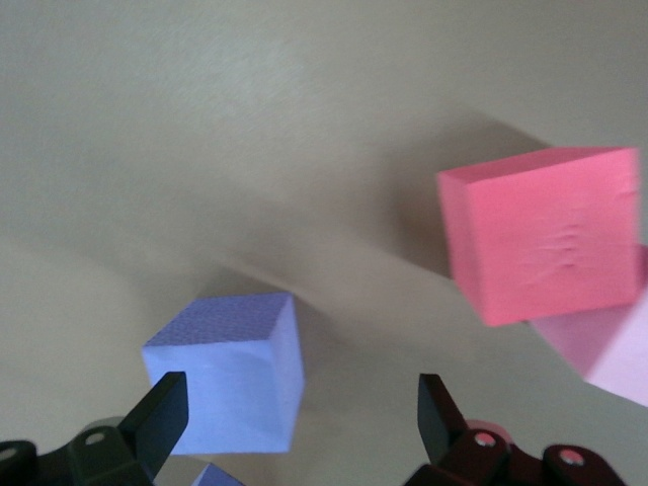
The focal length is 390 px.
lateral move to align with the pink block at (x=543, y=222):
Right: 9.5 centimetres
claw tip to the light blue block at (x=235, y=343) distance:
3.8 centimetres
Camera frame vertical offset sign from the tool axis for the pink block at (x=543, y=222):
Up
